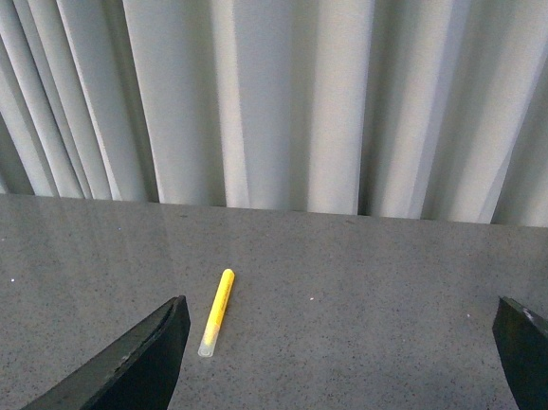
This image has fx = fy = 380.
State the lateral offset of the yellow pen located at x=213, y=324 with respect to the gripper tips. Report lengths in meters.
left by 0.107
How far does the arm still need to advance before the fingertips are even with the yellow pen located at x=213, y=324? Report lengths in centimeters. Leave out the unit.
23.4
